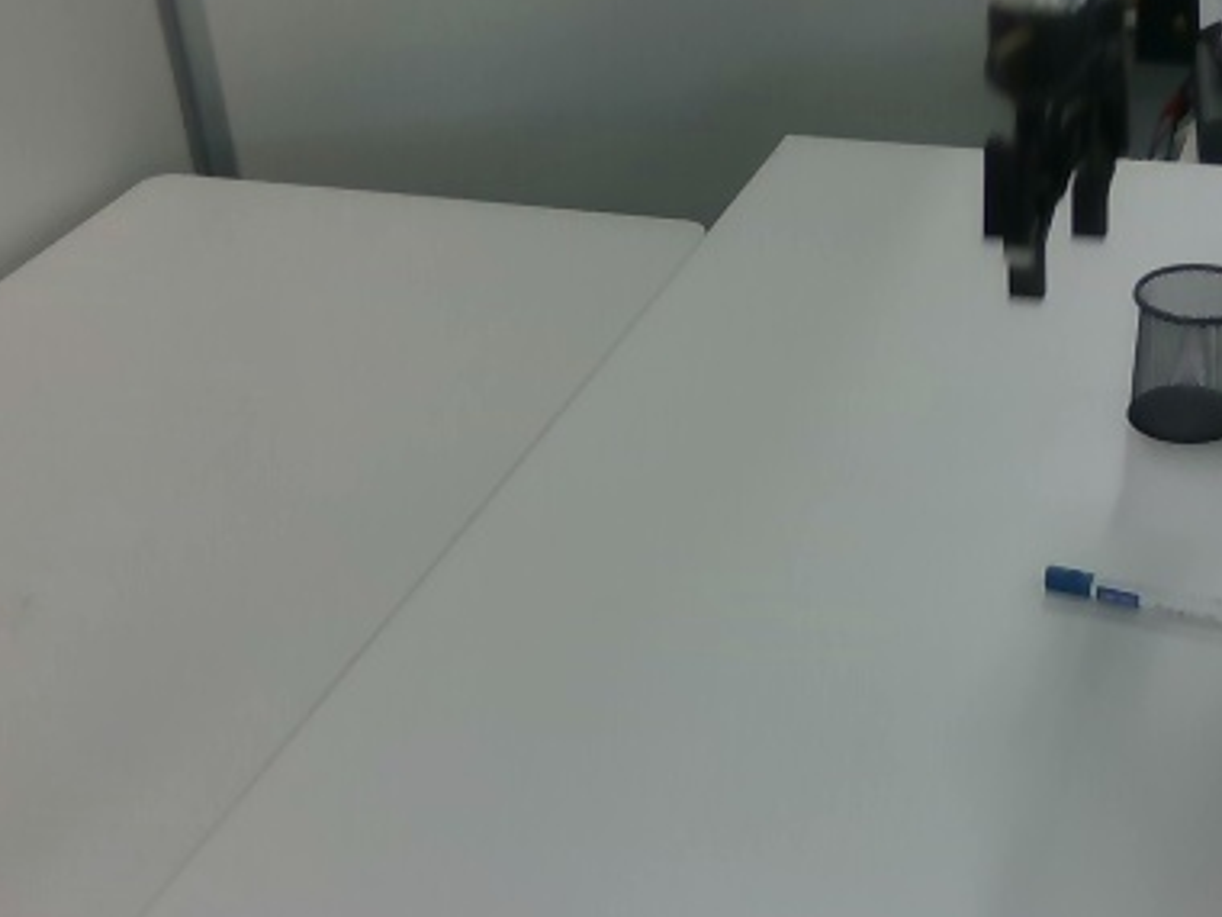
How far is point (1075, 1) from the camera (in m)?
1.056
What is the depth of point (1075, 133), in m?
1.102
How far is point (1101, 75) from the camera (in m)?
1.076
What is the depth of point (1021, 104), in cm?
108.9
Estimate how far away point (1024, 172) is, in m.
1.074
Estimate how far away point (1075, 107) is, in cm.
111.2
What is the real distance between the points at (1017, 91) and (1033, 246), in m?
0.086
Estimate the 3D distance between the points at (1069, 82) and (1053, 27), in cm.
3.2
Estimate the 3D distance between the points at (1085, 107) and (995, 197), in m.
0.089
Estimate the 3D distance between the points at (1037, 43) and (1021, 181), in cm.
7.3
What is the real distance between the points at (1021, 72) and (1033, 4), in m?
0.036
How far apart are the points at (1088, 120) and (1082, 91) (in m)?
0.047
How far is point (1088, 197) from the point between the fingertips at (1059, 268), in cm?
5.1
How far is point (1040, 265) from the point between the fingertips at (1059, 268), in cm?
5.6
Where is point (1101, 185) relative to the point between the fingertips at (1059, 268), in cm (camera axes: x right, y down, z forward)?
2.6, -5.1, 0.4
